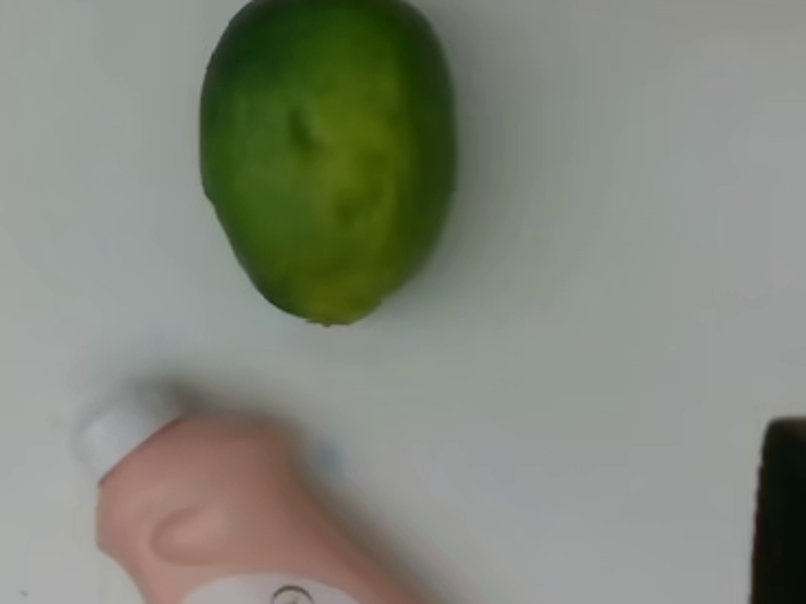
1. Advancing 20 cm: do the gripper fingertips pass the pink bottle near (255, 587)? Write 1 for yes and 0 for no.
1
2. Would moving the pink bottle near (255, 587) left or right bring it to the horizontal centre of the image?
right
